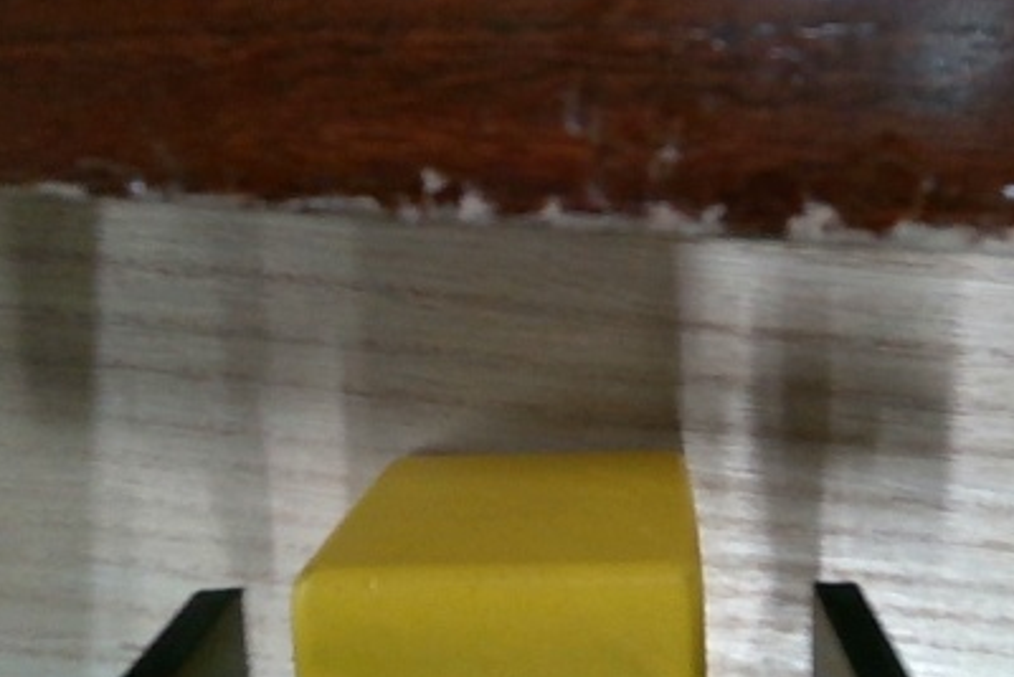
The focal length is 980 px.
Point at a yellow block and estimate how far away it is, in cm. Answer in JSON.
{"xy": [500, 660], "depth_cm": 11.3}
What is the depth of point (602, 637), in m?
0.113
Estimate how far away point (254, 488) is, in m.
0.163
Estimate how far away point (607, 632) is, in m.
0.113
